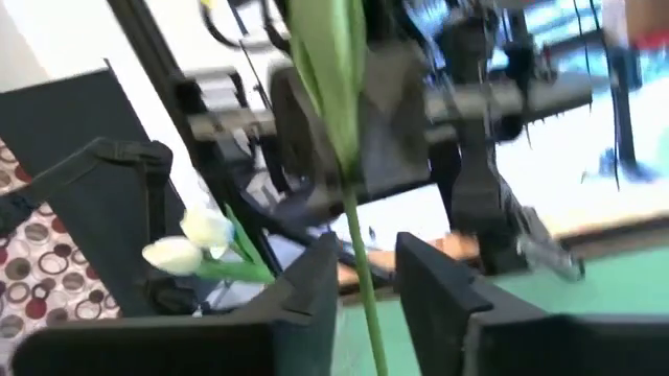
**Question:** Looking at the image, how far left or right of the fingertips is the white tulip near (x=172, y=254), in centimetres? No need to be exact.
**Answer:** Left by 15 centimetres.

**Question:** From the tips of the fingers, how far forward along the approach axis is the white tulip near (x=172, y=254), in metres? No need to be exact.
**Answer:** 0.16 metres.

